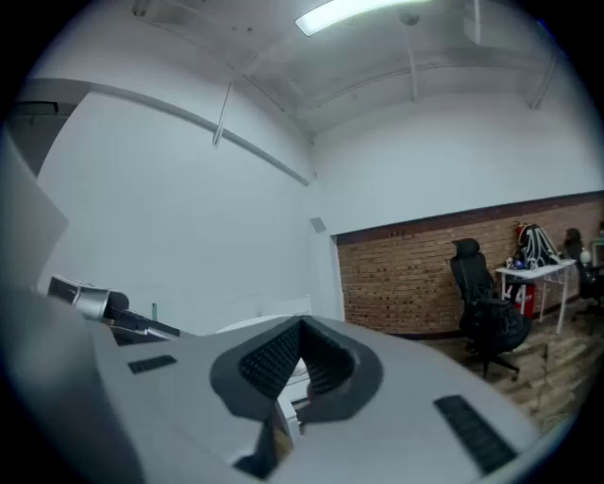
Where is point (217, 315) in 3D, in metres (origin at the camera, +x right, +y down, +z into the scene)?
(-0.525, 0.436, 0.751)

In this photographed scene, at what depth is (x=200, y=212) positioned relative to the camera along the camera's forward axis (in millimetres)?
762

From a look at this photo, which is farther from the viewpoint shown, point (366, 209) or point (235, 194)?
point (366, 209)

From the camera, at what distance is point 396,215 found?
1387mm

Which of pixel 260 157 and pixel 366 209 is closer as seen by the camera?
pixel 260 157

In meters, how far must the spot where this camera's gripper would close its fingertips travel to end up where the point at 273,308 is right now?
0.96

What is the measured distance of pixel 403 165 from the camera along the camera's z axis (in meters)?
1.32

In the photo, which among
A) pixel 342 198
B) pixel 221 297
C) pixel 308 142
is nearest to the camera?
pixel 221 297

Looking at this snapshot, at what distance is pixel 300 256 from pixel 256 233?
23.51 inches

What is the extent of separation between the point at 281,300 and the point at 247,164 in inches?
48.90

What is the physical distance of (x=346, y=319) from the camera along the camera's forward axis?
1832 millimetres

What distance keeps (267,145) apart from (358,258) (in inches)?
66.78

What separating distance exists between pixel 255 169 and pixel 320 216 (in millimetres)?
942

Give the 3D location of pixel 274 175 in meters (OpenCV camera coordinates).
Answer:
(-0.293, -0.717, 1.369)

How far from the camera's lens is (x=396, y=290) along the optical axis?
4.851 feet

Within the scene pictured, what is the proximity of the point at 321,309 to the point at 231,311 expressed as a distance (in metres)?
1.20

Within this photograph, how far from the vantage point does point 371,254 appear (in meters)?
1.69

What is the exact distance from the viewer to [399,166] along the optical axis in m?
1.35

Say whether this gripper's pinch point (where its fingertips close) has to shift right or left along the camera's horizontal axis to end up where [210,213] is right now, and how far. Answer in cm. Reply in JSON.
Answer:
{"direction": "left", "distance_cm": 58.6}

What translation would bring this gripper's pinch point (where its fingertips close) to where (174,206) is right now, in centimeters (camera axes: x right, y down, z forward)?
(-72.3, -27.0, 52.6)

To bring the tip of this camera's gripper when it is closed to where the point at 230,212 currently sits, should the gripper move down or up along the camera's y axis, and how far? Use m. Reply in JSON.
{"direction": "up", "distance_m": 0.285}

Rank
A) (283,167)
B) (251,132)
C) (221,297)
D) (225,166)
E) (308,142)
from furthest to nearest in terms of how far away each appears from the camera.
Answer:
(308,142) → (283,167) → (251,132) → (225,166) → (221,297)

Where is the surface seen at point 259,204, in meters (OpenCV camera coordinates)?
(-0.371, -0.343, 1.162)

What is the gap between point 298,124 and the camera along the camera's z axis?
1.81 m

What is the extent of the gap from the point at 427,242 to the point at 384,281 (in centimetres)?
67.4

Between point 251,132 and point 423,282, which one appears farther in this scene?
point 423,282

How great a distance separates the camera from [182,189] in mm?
674
